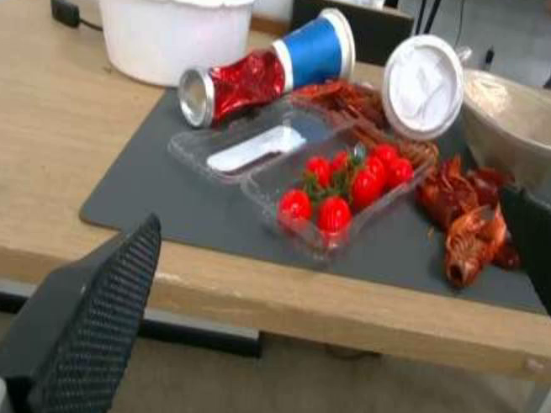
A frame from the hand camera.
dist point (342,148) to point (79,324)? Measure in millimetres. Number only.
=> 378
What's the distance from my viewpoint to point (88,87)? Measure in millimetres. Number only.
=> 477
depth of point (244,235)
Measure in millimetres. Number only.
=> 319
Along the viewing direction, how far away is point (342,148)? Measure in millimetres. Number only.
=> 437
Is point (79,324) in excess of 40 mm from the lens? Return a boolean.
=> true
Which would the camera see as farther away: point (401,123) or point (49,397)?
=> point (401,123)
